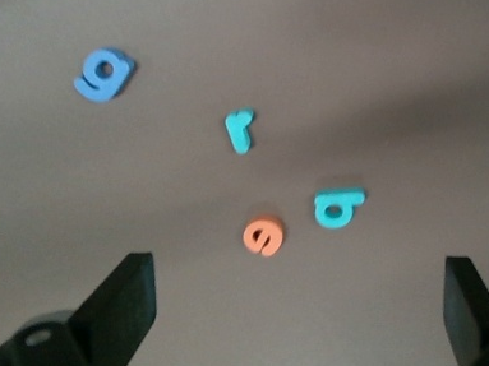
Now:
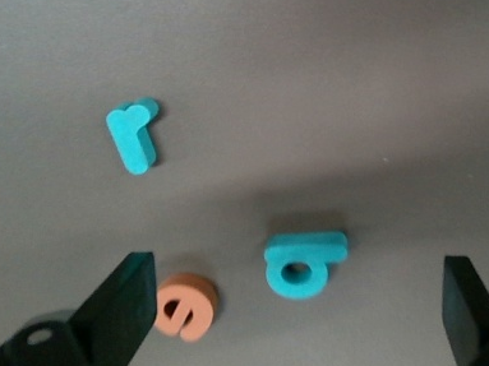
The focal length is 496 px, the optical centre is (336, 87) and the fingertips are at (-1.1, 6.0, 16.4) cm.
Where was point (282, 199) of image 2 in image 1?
[325, 167]
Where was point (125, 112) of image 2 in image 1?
[236, 116]
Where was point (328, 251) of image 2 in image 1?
[353, 198]
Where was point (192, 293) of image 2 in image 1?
[269, 225]
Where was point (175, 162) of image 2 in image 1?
[263, 145]
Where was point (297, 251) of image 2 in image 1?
[333, 199]
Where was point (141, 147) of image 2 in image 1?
[244, 137]
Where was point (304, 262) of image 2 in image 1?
[338, 204]
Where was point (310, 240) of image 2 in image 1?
[342, 191]
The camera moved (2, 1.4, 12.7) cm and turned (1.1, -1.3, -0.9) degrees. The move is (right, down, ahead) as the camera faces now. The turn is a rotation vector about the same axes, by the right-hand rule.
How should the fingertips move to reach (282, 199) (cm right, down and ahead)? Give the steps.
Match in image 1: (325, 167)
Lens distortion: small
Without the rotation = (325, 167) rotated by (-1.1, 1.3, 0.9) degrees = (335, 177)
Parallax in x = 335 − 282 = 53 px
Pixels from centre = 335 − 336 = -1 px
Depth = (focal length × move right − pixels from centre × move ahead) / parallax = (496 × 2 − (-1) × 12.7) / 53 = (992 − (-12.7)) / 53 = 1004.7 / 53 = 19.0 cm
Right of the camera = (x − centre x) × depth / focal length = (282 − 336) × 19.0 / 496 = -2.1 cm
Down from the camera = (y − centre y) × depth / focal length = (199 − 87) × 19.0 / 496 = 4.3 cm
Offset = (right, down, depth) − fingertips = (-2.1, 4.3, 19.0) − (-1.1, 6.0, 16.4) = (-1.0, -1.7, 2.6) cm
Between the fingers? no
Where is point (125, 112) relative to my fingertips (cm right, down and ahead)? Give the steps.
Match in image 1: (236, 116)
Lens distortion: small
Without the rotation = (236, 116) rotated by (-1.1, 1.3, 0.9) degrees = (247, 124)
Parallax in x = 247 − 125 = 122 px
Pixels from centre = 247 − 336 = -89 px
Depth = (focal length × move right − pixels from centre × move ahead) / parallax = (496 × 2 − (-89) × 12.7) / 122 = (992 − (-1130.3)) / 122 = 2122.3 / 122 = 17.4 cm
Right of the camera = (x − centre x) × depth / focal length = (125 − 336) × 17.4 / 496 = -7.4 cm
Down from the camera = (y − centre y) × depth / focal length = (112 − 87) × 17.4 / 496 = 0.9 cm
Offset = (right, down, depth) − fingertips = (-7.4, 0.9, 17.4) − (-1.1, 6.0, 16.4) = (-6.3, -5.1, 1.0) cm
Between the fingers? no
